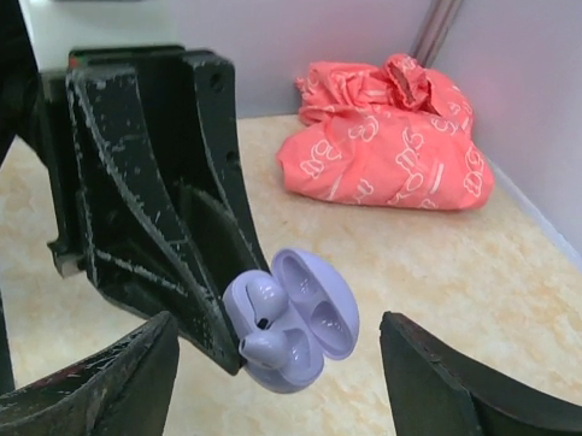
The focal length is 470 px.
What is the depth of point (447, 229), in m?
0.66
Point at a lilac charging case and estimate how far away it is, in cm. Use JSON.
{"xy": [321, 319], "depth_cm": 17.7}
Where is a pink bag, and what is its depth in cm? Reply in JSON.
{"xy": [387, 139], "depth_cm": 61.0}
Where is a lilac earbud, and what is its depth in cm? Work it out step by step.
Location: (269, 301)
Edge pixels: (248, 283), (279, 317)
Size in the image = √((279 − 248)² + (317 − 283)²) = 46 px
True size ≈ 1.7 cm
Distance = focal length × true size / size in the image = 470 × 1.7 / 46 = 17.4 cm
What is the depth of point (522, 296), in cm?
60.9
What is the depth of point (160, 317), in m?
0.14
